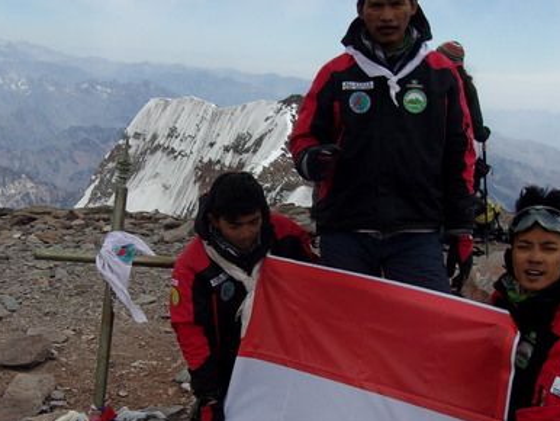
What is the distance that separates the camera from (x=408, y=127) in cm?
446

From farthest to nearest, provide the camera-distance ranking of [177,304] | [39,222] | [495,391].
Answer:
1. [39,222]
2. [177,304]
3. [495,391]

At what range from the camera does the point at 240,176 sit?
14.5 ft

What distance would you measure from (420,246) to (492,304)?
0.68m

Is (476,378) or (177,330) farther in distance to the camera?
(177,330)

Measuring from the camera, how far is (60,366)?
676 centimetres

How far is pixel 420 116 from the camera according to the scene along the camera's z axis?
447 centimetres

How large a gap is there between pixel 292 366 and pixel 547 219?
2.05m

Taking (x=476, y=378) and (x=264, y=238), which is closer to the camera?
(x=476, y=378)

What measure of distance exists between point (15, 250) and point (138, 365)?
539 centimetres

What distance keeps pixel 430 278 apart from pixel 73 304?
601 centimetres

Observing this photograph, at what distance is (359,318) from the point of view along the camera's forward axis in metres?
4.41

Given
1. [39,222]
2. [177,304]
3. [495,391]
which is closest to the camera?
[495,391]

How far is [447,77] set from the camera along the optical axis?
4.54m

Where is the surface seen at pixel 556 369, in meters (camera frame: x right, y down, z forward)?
(1.50, 0.87, 3.42)

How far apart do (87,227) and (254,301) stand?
28.8 ft

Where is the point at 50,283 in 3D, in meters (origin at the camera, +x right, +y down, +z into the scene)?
(-3.60, 1.15, 9.54)

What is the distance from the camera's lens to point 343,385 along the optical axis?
4390 mm

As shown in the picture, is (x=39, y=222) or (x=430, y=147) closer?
(x=430, y=147)

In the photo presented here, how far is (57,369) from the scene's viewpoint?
669 cm

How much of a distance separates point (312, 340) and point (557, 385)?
1.72 m

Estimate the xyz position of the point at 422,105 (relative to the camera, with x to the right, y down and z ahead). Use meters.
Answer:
(1.00, -0.73, 4.47)

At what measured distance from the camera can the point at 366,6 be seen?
14.4 feet
